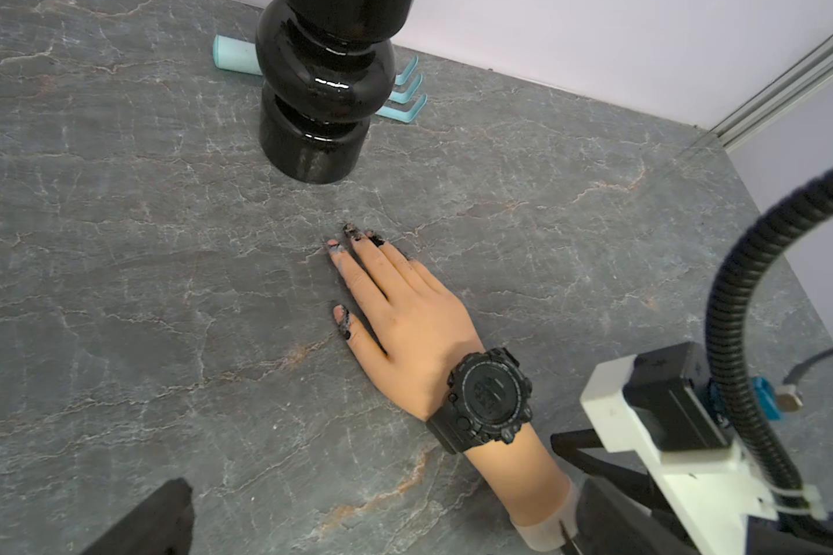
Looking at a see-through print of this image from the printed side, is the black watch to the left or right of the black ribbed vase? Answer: Right
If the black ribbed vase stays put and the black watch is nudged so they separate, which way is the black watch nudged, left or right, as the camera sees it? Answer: Right
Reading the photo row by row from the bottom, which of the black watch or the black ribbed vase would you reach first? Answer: The black watch
